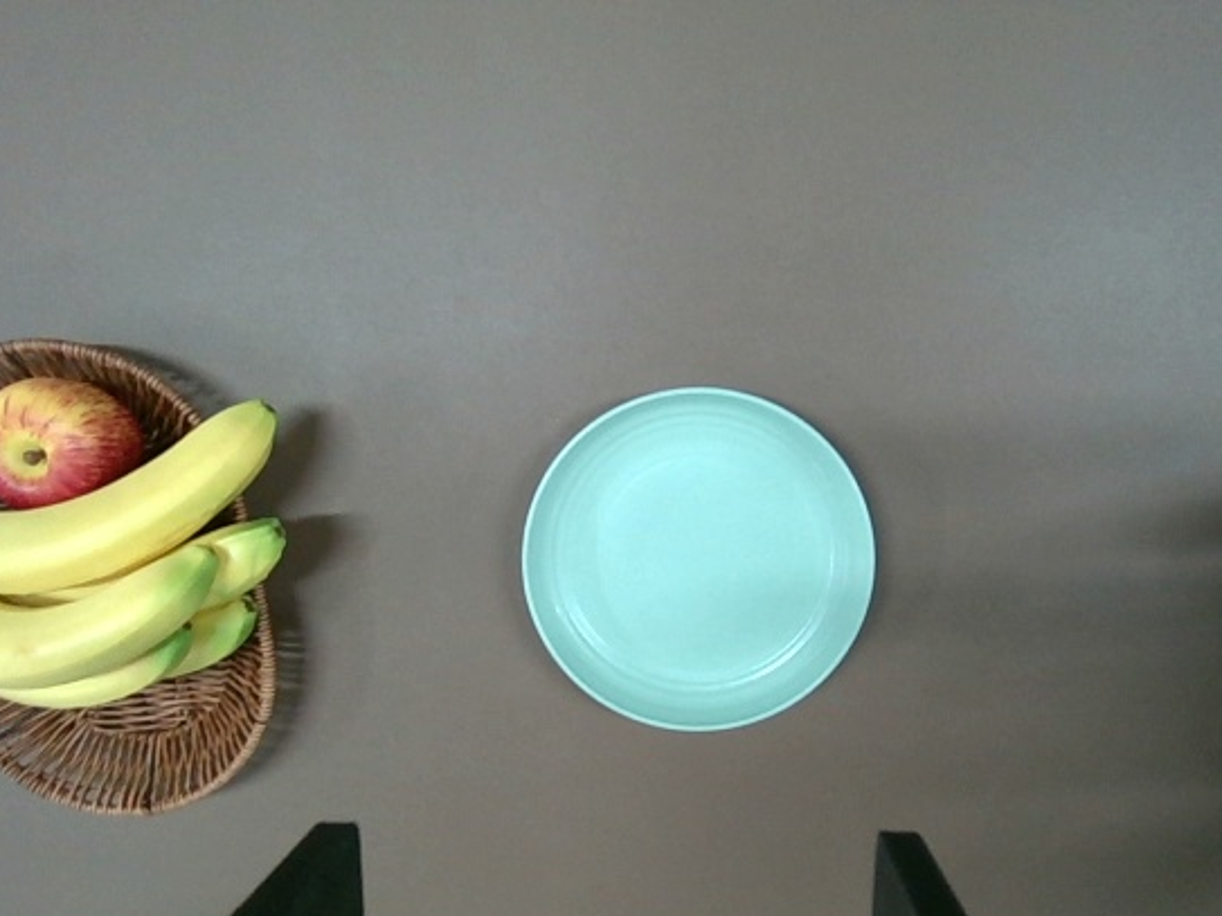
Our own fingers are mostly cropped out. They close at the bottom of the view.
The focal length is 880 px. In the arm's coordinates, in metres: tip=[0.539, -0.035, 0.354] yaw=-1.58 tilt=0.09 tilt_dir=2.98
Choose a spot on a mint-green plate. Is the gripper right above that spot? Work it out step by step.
Mint-green plate: at (696, 561)
Where the gripper would land: (666, 550)
Error right in the picture ≈ 0.018 m
Error up in the picture ≈ -0.006 m
Picture right, in the arm's axes = (cos(yaw), sin(yaw)) = (cos(-1.58), sin(-1.58)) = (-0.009, -1.000)
Picture up, in the arm's axes = (-sin(yaw), cos(yaw)) = (1.000, -0.009)
Move = error right × picture right + error up × picture up = 0.018 × (-0.009, -1.000) + (-0.006) × (1.000, -0.009) = (-0.006, -0.018) m
Goal = tip + move = (0.539, -0.035) + (-0.006, -0.018) = (0.533, -0.053) m
Distance to move = √((-0.006)² + (-0.018)²) = 0.019 m
Lined up (within 0.02 m)? 0.019 < 0.02, so yes
